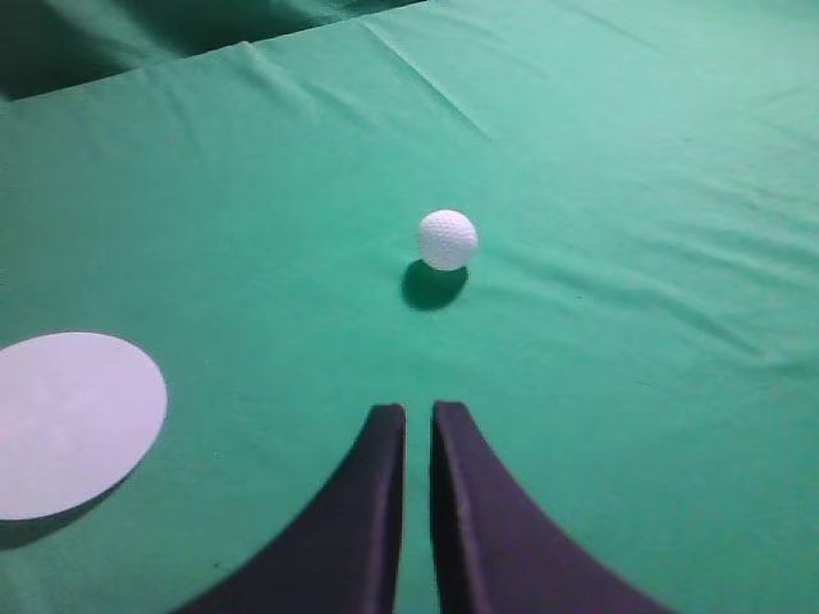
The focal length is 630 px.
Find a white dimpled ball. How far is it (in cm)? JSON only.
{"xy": [448, 236], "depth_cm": 39.3}
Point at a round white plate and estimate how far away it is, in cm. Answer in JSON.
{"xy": [83, 395], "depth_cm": 35.4}
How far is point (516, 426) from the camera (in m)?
0.335
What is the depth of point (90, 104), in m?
0.597
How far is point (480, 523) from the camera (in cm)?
7.8
